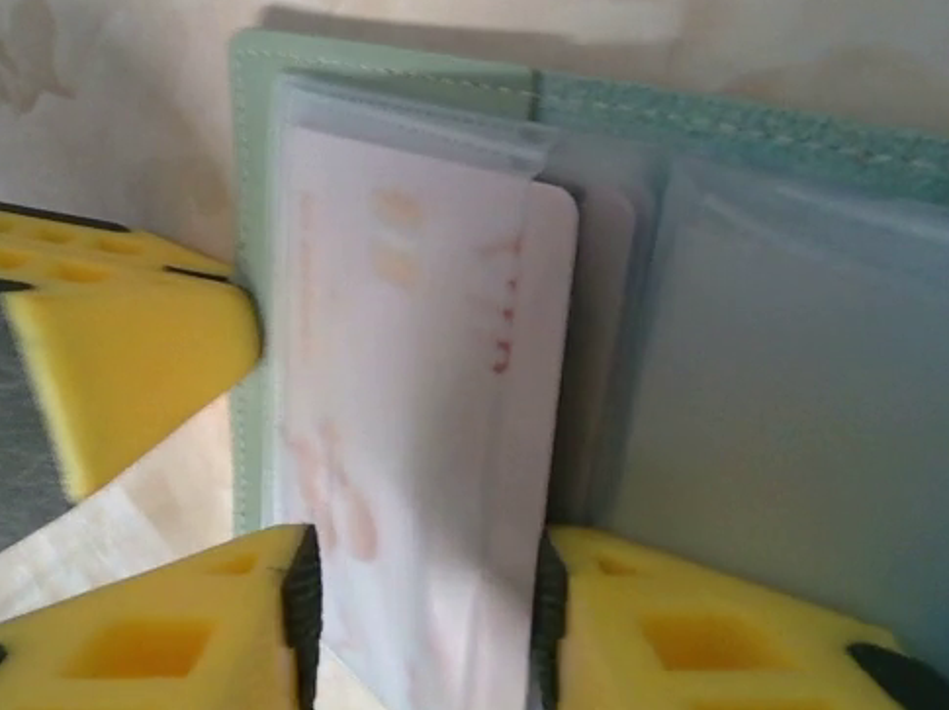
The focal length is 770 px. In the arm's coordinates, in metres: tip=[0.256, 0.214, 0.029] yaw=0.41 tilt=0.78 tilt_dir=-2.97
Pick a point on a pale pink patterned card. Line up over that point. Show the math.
Pale pink patterned card: pixel (413, 382)
Spot straight below the gripper: (495, 517)
Gap right in the picture ≈ -0.014 m
Gap up in the picture ≈ 0.015 m
Picture right, in the arm's axes = (cos(yaw), sin(yaw)) = (cos(0.41), sin(0.41)) = (0.917, 0.399)
Picture up, in the arm's axes = (-sin(yaw), cos(yaw)) = (-0.399, 0.917)
Move = gap right × picture right + gap up × picture up = -0.014 × (0.917, 0.399) + 0.015 × (-0.399, 0.917) = (-0.019, 0.008) m
Target = tip + move = (0.256, 0.214) + (-0.019, 0.008) = (0.237, 0.222) m
Distance to move = √((-0.019)² + 0.008²) = 0.021 m
Lined up before the move (within 0.02 m)? 0.021 ≥ 0.02, so no
